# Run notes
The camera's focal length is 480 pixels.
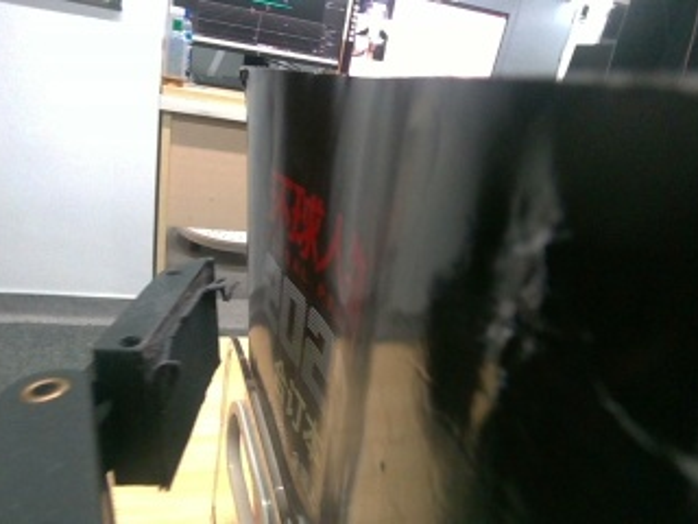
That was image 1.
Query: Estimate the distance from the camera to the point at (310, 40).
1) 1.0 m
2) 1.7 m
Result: 2) 1.7 m
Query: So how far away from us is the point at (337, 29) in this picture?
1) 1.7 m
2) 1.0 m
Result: 1) 1.7 m
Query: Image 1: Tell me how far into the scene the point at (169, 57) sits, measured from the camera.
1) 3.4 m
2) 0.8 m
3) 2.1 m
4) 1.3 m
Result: 4) 1.3 m
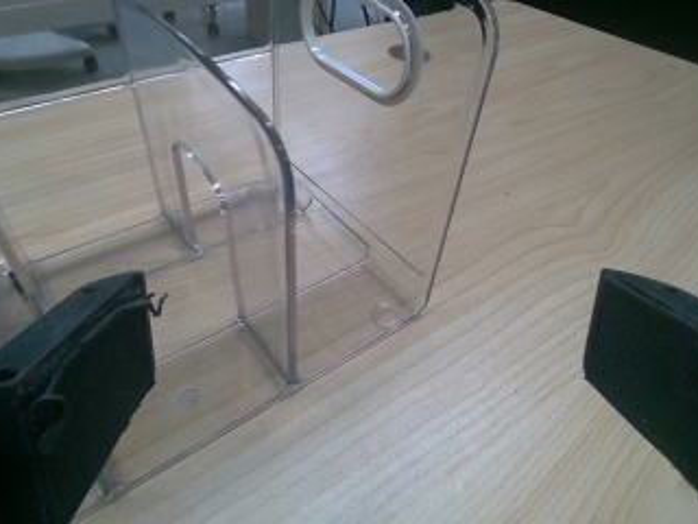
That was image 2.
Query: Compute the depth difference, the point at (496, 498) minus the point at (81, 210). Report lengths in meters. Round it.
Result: -0.1 m
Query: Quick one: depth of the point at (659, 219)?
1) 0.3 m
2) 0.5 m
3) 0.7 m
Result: 1) 0.3 m
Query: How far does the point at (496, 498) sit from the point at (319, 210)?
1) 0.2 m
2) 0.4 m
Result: 1) 0.2 m
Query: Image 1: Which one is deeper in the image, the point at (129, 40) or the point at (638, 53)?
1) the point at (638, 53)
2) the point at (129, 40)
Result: 1) the point at (638, 53)
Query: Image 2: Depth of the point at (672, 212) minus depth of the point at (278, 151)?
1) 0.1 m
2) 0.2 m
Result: 2) 0.2 m
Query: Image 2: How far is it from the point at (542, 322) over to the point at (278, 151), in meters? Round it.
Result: 0.2 m
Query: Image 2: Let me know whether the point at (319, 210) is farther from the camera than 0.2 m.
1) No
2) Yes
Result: 2) Yes
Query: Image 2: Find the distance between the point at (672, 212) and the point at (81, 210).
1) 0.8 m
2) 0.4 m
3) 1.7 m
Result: 2) 0.4 m
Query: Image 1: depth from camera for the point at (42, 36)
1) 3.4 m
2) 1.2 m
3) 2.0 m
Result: 2) 1.2 m
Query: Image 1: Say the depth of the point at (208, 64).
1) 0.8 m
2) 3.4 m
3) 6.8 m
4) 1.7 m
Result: 4) 1.7 m
